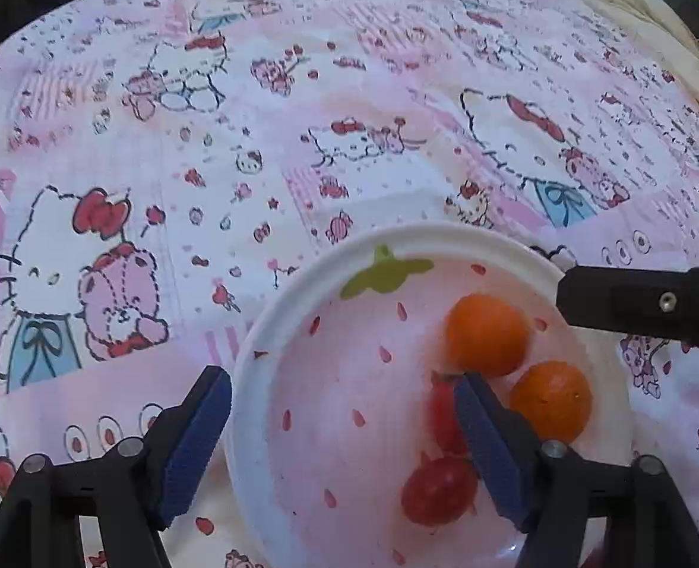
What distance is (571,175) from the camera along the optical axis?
0.730 feet

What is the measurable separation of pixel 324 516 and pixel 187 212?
0.163 metres

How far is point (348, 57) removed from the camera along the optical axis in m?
0.270

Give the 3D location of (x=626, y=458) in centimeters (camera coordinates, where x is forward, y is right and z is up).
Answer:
(14.0, 15.2, -9.6)

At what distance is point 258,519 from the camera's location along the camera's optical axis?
0.111 meters

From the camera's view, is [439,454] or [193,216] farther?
[193,216]

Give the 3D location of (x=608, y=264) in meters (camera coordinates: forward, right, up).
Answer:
(0.193, 0.167, 0.012)

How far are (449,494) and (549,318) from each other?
0.111 meters

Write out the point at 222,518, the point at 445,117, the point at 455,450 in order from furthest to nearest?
the point at 445,117
the point at 455,450
the point at 222,518

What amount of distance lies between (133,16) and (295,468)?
517 mm

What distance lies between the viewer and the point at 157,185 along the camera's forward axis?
18.4 cm

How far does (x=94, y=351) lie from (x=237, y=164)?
0.130 m

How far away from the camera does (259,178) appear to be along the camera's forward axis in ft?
0.640

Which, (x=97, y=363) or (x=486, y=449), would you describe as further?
(x=97, y=363)

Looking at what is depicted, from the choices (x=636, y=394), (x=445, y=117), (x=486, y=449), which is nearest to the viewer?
(x=486, y=449)

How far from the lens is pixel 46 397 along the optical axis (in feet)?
0.386

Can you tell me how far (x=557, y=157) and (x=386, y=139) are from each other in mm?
132

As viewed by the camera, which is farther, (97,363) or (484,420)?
(97,363)

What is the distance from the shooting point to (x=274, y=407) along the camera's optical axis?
14.2 cm

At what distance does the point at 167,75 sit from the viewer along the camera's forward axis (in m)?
0.239

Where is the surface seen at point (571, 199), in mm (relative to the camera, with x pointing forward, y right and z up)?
(212, 152, 57)

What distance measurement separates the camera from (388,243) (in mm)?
178

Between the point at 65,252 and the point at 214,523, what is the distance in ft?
0.517
